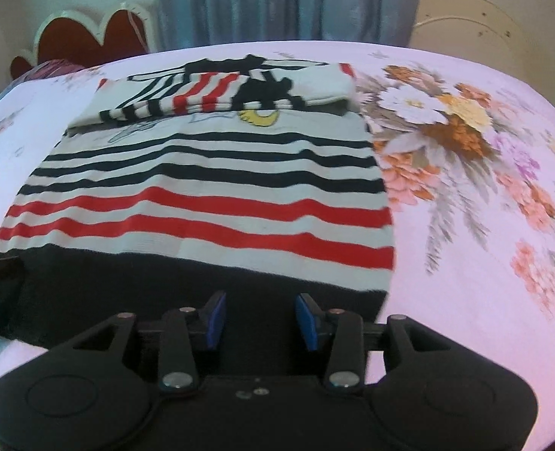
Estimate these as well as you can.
the black hem at pixel (193, 286) distance from lens - 0.178 m
the spot at pixel (56, 74) depth value - 1.074 m
the spot at pixel (477, 202) to the black hem at pixel (193, 286) straight line - 0.279 m
